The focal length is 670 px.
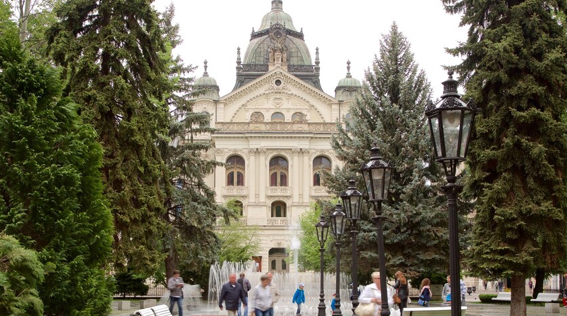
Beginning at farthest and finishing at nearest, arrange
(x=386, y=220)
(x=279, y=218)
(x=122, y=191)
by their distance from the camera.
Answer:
(x=279, y=218) → (x=386, y=220) → (x=122, y=191)

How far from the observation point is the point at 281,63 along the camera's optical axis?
67.3m

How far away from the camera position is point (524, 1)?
22.1m

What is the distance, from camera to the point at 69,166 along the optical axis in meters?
11.1

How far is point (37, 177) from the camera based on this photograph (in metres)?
10.8

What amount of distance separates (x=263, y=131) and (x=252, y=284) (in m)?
29.8

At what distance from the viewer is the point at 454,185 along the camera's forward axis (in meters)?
8.31

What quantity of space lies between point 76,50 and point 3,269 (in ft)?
41.2

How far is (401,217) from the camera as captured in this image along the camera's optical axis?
27.5 metres

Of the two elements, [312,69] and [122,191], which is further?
[312,69]

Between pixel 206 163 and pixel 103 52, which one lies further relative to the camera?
pixel 206 163

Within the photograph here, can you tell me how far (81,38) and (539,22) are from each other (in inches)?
561

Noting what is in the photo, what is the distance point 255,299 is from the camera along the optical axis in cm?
1508

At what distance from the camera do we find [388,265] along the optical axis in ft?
92.5

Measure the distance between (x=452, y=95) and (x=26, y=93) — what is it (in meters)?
7.06

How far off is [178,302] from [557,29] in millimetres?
14847

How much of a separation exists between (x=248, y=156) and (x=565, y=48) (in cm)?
4494

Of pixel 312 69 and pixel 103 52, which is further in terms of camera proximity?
pixel 312 69

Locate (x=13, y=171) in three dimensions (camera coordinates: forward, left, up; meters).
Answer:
(10.66, 4.29, -0.21)

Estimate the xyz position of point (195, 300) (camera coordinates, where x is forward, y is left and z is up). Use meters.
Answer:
(34.93, 4.57, -7.44)

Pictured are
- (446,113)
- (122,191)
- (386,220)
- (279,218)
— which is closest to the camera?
(446,113)

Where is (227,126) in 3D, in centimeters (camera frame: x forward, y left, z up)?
(6470, 535, 301)

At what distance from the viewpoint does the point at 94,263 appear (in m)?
12.1
